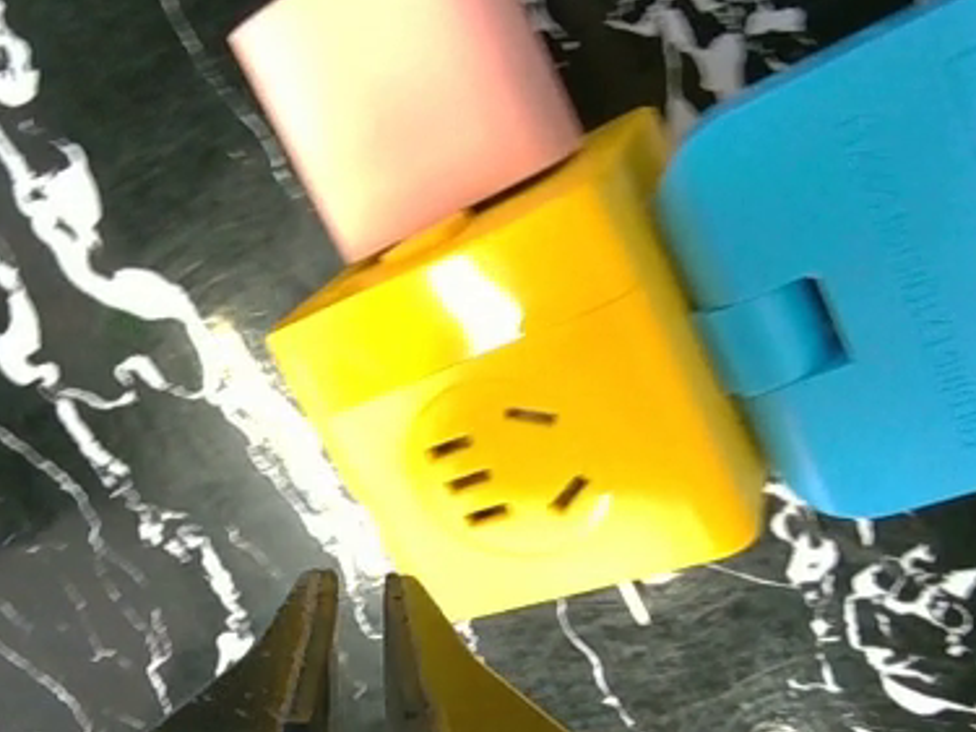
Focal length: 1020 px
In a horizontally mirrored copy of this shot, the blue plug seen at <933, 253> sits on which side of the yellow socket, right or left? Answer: Left
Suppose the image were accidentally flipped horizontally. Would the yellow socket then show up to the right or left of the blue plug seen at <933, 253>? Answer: Right
